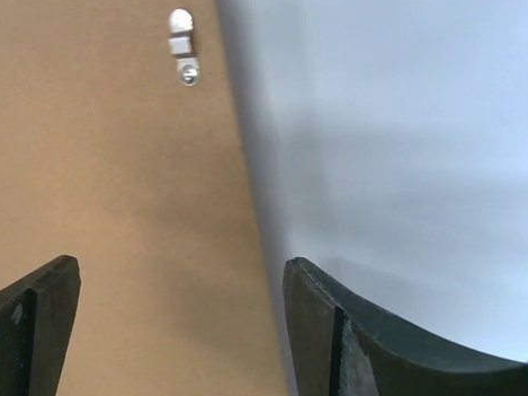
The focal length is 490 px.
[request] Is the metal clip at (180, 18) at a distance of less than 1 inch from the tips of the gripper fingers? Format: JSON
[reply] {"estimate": false}
